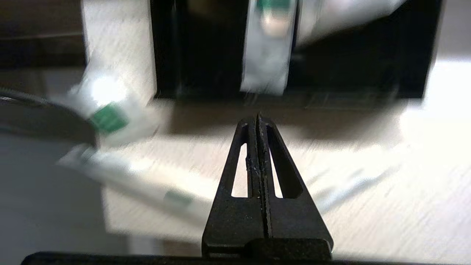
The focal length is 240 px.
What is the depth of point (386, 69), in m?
0.20
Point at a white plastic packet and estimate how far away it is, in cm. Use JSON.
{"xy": [102, 99], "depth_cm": 22.9}
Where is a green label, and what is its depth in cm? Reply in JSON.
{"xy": [108, 120], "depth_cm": 23.5}
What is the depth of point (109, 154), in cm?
27.7
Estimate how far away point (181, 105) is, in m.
0.25
